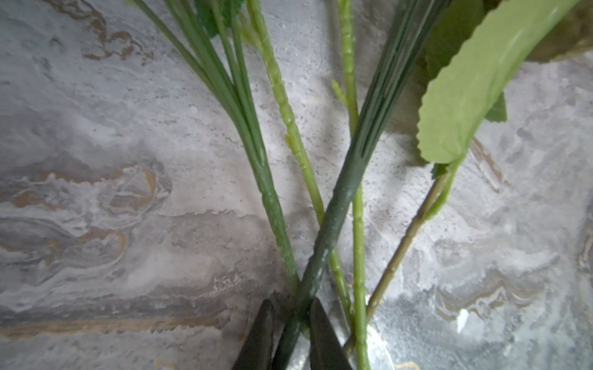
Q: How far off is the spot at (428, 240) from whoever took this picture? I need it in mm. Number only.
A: 120
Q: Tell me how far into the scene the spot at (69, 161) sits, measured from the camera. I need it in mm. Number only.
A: 87
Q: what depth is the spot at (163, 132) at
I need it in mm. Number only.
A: 95
